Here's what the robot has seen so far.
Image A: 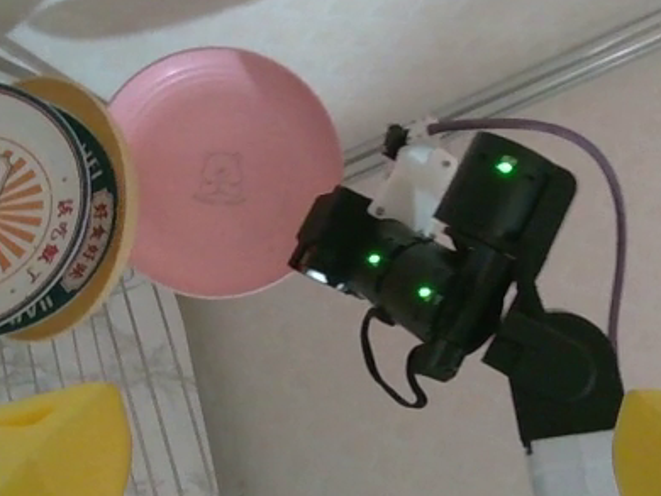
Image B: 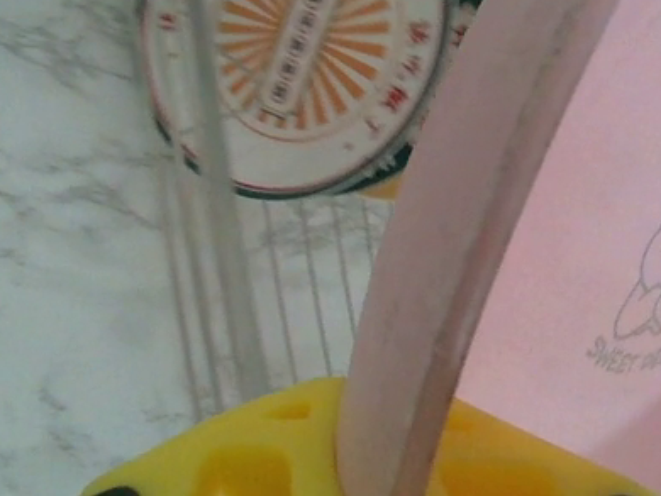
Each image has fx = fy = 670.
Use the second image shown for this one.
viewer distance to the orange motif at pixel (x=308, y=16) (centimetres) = 34
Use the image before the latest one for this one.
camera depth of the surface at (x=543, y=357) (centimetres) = 35
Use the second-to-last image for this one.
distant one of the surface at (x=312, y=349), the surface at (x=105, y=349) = surface at (x=312, y=349)
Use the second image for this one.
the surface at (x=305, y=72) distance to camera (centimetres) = 34
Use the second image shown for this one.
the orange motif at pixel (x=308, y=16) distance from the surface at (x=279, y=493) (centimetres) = 30
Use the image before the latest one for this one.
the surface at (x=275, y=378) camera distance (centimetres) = 88
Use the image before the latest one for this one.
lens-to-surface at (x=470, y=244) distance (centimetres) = 37
